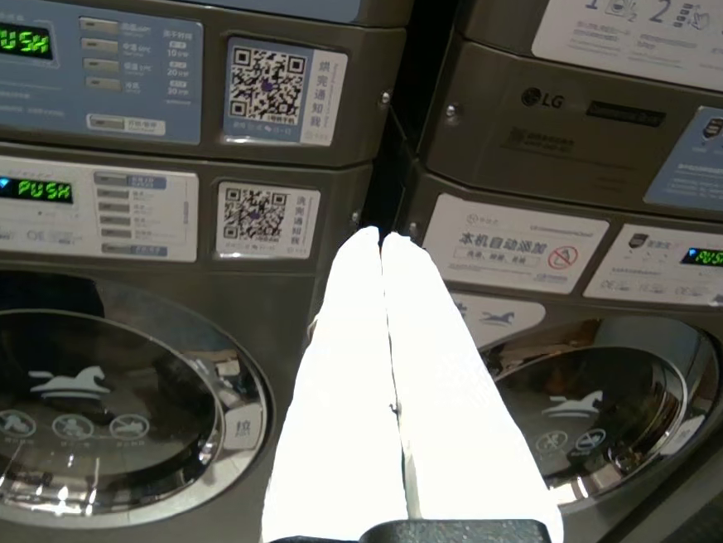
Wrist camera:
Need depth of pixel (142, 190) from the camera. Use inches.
I'd estimate 19.7 in.

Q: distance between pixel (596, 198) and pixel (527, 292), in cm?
I'd say 13.6 cm.

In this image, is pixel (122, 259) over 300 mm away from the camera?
yes

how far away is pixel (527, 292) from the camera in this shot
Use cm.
About 65.7 cm from the camera.

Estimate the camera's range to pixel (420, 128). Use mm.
I'd estimate 565 mm.

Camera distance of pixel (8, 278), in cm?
Its depth is about 55.2 cm.

